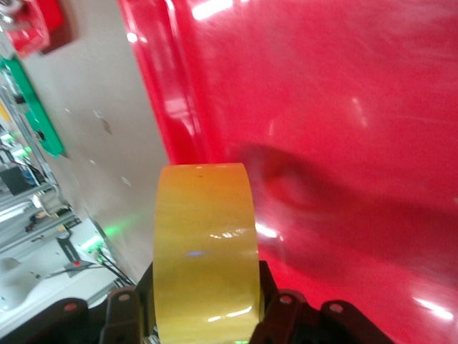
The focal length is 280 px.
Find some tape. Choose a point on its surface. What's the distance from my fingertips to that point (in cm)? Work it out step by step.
Where the fingertips would meet: at (212, 274), depth ~ 16.4 cm
Tape: at (205, 271), depth ~ 12.1 cm
Ahead = object depth - fingertip depth = 12.1 - 16.4 = -4.3 cm
Right of the fingertips ~ 0.0 cm
Down from the fingertips ~ -1.6 cm
Total distance = sqrt(ahead**2 + right**2 + down**2) = sqrt((-4.3)**2 + 0.0**2 + (-1.6)**2) = 4.6 cm
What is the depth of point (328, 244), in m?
0.194
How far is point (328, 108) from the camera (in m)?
0.149
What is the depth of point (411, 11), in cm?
10.5
